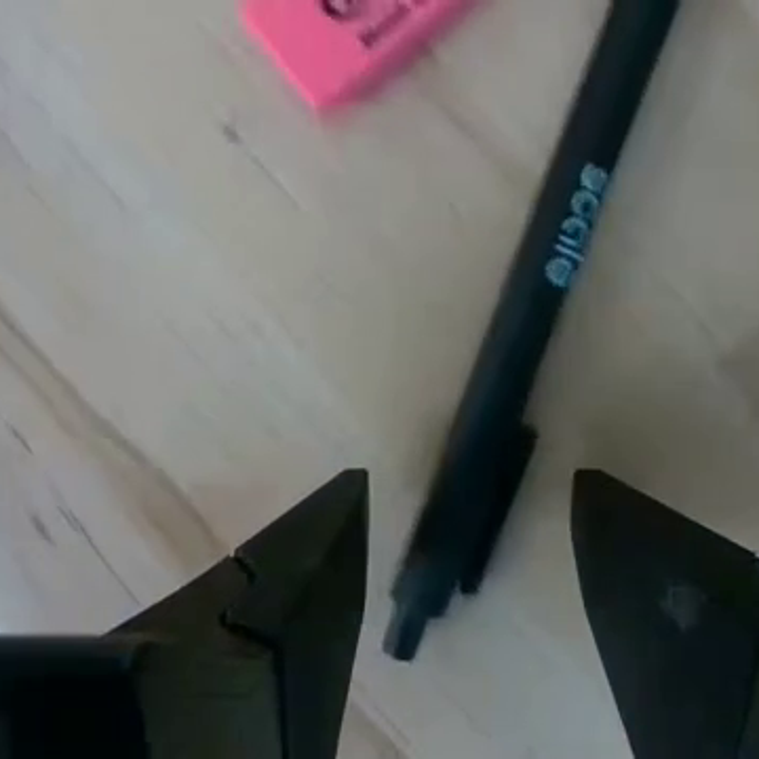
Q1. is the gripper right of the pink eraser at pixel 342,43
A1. yep

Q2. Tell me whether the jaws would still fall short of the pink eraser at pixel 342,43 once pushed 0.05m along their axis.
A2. nope

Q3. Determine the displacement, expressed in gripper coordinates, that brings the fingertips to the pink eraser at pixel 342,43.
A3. 0.023m left, 0.070m up and 0.026m forward

